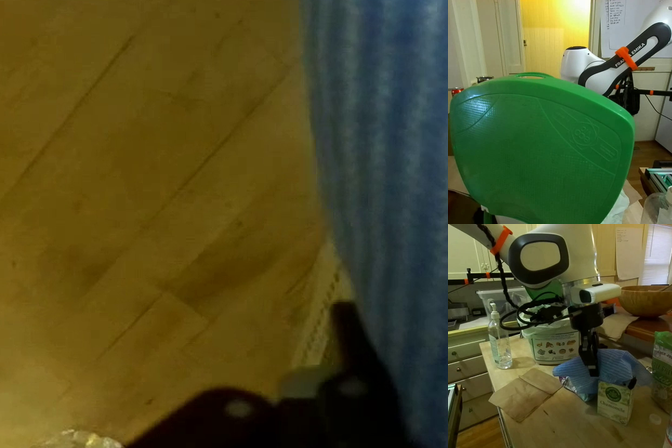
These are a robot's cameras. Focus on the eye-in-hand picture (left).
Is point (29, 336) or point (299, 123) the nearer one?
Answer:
point (299, 123)
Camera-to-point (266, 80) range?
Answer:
10.8 inches
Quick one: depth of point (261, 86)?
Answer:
10.9 inches
